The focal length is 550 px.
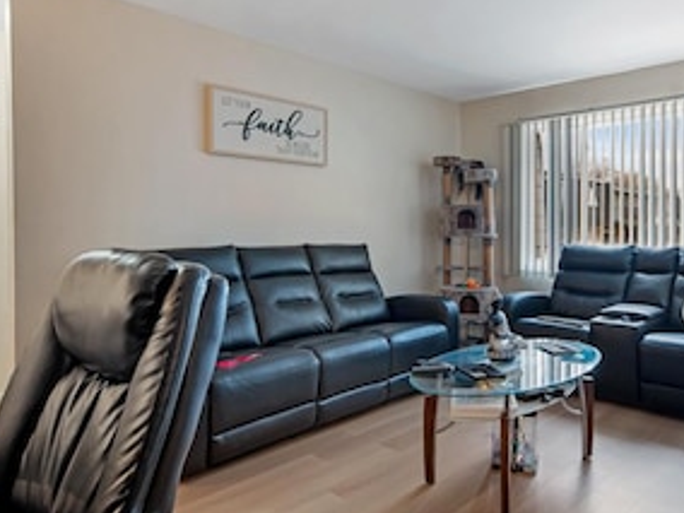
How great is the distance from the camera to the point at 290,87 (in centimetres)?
395

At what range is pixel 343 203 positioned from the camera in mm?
4341

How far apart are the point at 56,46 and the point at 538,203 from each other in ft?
12.0

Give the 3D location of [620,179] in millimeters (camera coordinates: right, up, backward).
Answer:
(2251, 619, -4017)

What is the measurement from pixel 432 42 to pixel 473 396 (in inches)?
93.8

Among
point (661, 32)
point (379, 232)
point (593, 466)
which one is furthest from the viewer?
point (379, 232)

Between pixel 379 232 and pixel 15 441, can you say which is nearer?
pixel 15 441

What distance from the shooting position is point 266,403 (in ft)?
9.29

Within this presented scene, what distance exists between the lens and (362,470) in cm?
261

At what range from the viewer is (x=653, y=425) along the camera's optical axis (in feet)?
9.47

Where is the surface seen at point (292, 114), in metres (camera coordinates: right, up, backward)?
(-0.30, 1.03, -3.96)

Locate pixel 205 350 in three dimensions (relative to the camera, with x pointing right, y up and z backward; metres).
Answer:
(-0.25, -0.18, -1.17)

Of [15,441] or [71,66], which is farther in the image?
[71,66]

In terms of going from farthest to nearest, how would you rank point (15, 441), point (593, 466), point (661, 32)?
point (661, 32)
point (593, 466)
point (15, 441)

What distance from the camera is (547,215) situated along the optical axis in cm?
455

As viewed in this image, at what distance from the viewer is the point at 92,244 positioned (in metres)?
3.22

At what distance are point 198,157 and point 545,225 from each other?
288cm

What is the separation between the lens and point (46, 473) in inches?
53.6

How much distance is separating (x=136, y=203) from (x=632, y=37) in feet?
10.5

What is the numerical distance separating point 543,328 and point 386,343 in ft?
3.85

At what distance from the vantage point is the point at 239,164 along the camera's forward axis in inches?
148

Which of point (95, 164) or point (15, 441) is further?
point (95, 164)

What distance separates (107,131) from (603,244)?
11.7 feet
